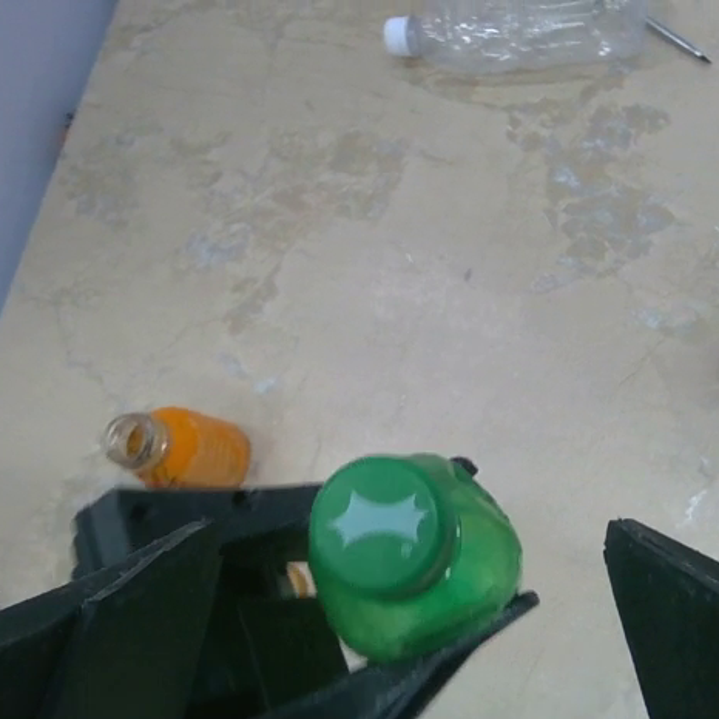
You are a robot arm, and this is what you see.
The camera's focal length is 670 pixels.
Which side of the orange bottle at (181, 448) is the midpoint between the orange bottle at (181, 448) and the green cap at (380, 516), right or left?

right

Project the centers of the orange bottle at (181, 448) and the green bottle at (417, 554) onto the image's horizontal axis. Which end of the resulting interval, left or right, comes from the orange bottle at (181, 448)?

left

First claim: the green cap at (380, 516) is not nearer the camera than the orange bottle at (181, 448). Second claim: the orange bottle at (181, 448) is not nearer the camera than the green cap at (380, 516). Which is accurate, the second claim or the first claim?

the second claim

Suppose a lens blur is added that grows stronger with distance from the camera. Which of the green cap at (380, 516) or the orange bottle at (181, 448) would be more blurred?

the orange bottle

